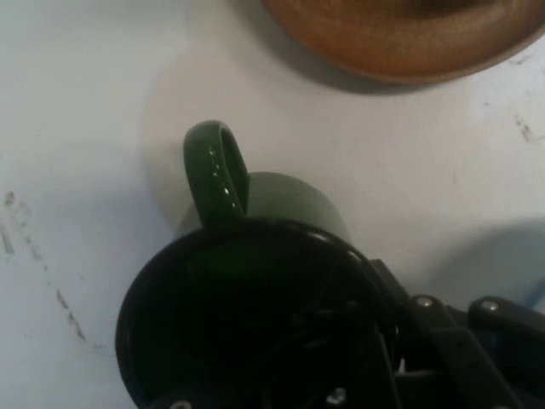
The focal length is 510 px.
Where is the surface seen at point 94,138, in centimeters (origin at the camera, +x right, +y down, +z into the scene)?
(-8.3, -3.0, 24.0)

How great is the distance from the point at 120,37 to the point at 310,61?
87 millimetres

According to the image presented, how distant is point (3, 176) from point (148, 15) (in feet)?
0.334

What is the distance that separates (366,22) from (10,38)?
161 millimetres

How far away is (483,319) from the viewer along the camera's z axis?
0.141 meters

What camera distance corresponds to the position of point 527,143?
22.5cm

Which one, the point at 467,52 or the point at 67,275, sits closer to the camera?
the point at 467,52

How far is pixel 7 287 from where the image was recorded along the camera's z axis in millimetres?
252

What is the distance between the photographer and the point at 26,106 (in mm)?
241

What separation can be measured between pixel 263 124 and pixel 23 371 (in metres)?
0.170

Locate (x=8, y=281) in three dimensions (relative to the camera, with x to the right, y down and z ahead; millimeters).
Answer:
(-128, 38, 252)

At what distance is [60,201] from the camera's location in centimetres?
24.5

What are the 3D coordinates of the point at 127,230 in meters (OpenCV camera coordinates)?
(-0.069, 0.013, 0.244)

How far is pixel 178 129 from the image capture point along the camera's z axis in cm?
23.7

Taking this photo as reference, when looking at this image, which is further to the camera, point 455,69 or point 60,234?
point 60,234

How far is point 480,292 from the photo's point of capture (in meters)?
0.234

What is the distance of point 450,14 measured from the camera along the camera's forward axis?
213 mm

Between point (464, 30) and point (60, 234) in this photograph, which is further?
point (60, 234)

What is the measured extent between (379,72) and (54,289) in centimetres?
18.2

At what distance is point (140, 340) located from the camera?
0.535 ft

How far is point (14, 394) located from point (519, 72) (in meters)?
0.281
